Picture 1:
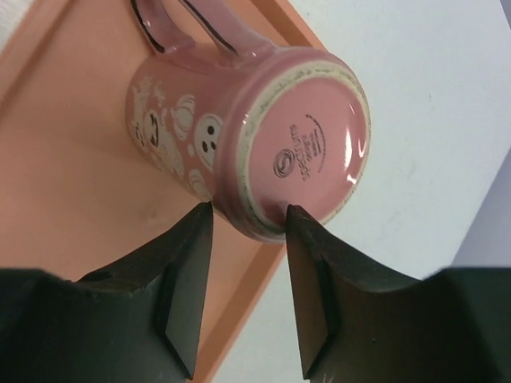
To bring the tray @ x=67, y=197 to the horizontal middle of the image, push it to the right.
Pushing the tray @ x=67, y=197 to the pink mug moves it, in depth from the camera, closer
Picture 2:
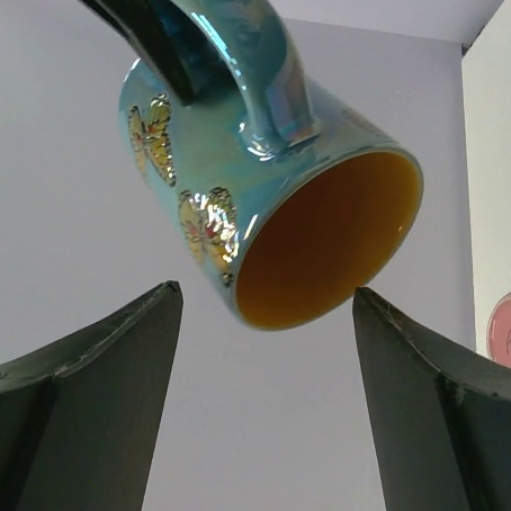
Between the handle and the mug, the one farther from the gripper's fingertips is the handle.
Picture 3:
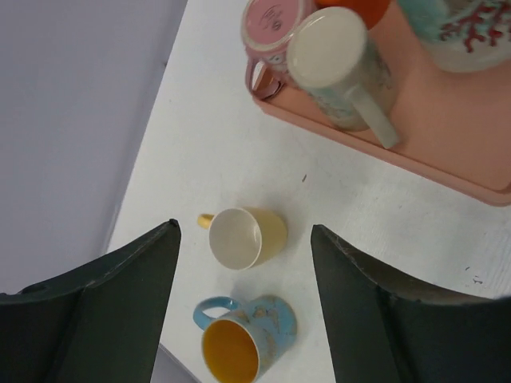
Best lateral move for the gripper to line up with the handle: right.
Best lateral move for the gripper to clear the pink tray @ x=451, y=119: left.
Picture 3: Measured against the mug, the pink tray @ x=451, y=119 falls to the right in the image.
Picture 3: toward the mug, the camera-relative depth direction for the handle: farther
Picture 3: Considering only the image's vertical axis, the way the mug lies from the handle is down.
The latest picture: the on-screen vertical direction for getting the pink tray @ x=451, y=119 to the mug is down
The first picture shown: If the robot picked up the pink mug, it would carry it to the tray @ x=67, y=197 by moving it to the left in the frame.
